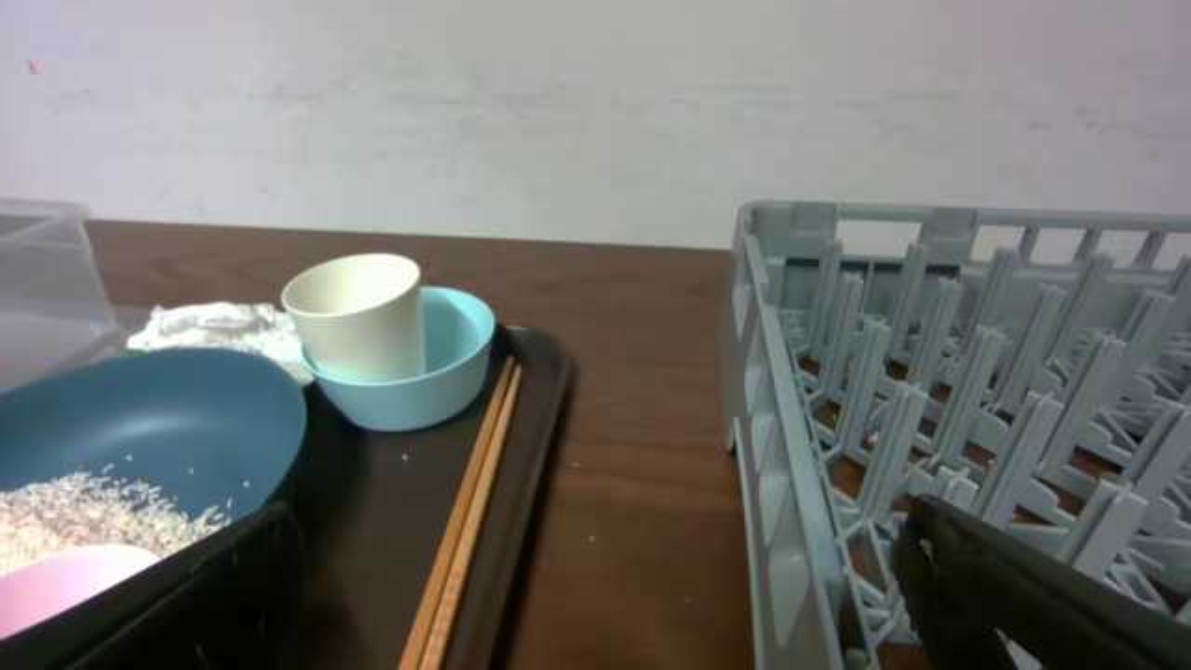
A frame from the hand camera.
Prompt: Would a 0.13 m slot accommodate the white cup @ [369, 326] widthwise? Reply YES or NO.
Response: YES.

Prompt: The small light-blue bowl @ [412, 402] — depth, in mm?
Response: 353 mm.

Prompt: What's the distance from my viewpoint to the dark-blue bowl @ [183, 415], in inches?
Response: 13.8 in.

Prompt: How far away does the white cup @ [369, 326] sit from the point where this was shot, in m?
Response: 0.327 m.

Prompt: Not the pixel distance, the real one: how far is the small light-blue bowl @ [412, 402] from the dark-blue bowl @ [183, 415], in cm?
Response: 13.5 cm.

